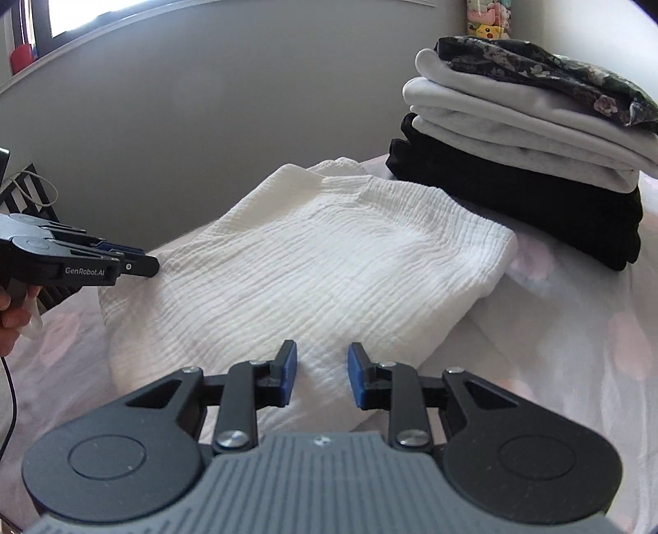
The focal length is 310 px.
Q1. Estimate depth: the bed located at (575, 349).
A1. 18.2 cm

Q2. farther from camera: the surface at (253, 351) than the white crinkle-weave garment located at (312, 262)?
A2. no

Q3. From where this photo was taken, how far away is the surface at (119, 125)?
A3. 74.5 cm

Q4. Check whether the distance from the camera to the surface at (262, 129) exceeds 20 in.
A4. yes

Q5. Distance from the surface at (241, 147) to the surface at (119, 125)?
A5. 46.3 cm

